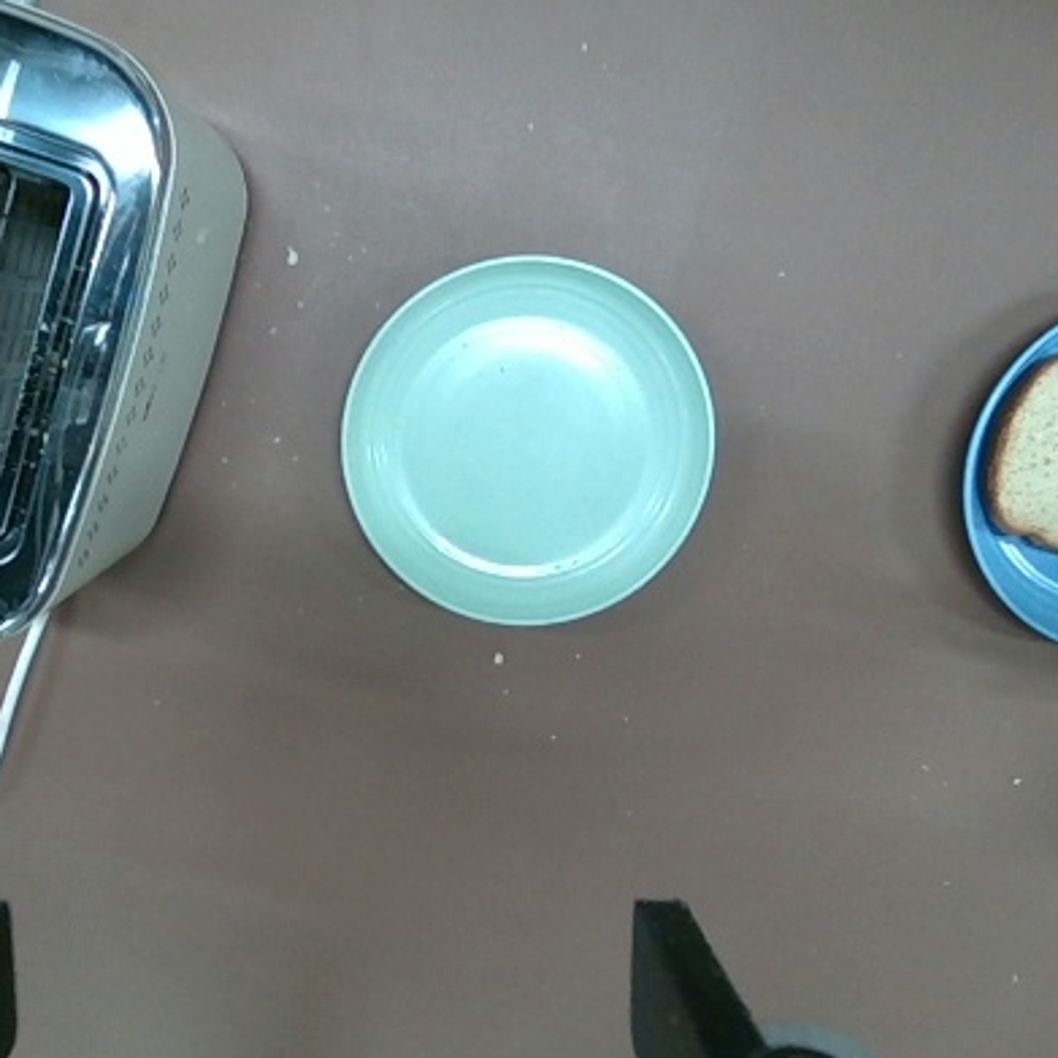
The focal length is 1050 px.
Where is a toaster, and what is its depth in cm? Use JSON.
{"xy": [87, 201], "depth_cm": 39.2}
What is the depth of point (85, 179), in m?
0.39
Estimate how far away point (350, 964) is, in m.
0.65
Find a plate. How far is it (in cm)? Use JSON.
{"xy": [531, 412], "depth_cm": 57.5}
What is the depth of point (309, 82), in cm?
55.3
